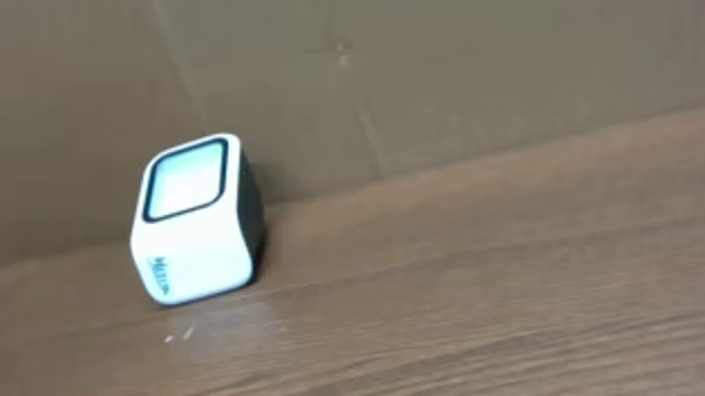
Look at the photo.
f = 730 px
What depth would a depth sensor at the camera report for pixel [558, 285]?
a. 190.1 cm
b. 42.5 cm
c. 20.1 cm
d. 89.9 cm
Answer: b
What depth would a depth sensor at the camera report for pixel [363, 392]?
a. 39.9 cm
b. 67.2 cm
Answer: a
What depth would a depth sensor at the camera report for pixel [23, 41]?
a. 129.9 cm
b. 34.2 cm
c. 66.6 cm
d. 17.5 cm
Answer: c
